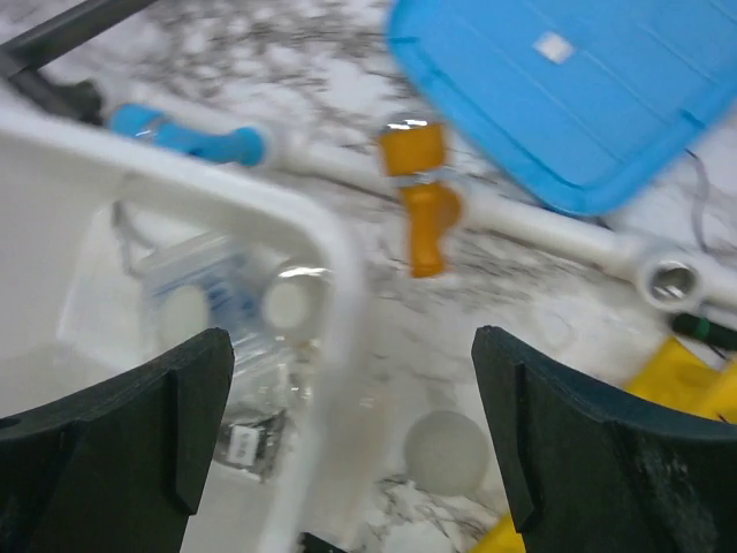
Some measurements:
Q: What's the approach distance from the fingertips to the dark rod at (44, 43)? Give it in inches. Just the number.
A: 10.8
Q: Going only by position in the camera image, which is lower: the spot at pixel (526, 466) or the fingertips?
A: The spot at pixel (526, 466)
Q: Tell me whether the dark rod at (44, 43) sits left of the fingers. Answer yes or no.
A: Yes
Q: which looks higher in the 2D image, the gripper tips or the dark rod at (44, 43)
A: The dark rod at (44, 43)
